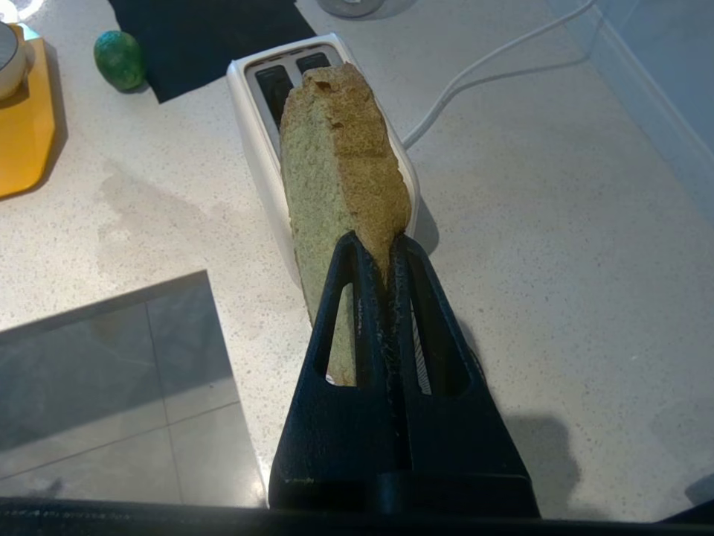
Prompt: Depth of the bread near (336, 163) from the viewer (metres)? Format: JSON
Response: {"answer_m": 0.106}

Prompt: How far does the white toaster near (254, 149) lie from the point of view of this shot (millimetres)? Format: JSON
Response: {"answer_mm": 426}

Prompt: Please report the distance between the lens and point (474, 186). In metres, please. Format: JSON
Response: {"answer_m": 0.604}

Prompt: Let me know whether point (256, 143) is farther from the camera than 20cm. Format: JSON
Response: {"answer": true}

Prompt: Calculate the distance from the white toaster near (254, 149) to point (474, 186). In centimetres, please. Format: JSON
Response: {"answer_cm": 29.5}

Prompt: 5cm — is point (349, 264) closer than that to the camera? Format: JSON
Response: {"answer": false}

